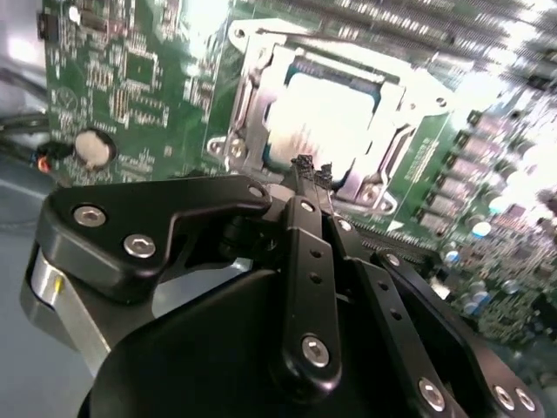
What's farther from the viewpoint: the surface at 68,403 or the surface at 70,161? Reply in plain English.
When the surface at 68,403 and the surface at 70,161 are compared by camera distance, the farther is the surface at 70,161.
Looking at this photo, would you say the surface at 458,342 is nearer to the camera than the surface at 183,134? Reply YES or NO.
YES
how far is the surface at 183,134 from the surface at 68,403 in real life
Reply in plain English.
The direct distance between the surface at 68,403 and the surface at 183,134 works out to 12.6 centimeters.
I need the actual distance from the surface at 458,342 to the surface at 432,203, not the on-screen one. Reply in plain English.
The vector from the surface at 458,342 to the surface at 432,203 has a length of 9.0 centimeters.
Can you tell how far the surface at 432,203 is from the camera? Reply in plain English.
The photo places the surface at 432,203 at a depth of 16.7 centimeters.
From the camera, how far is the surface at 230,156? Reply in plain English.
The depth at the surface at 230,156 is 17.5 centimeters.
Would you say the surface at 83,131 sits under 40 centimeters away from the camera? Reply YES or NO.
YES
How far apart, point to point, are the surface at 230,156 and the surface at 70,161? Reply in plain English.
The surface at 70,161 lies at a distance from the surface at 230,156 of about 10.1 centimeters.
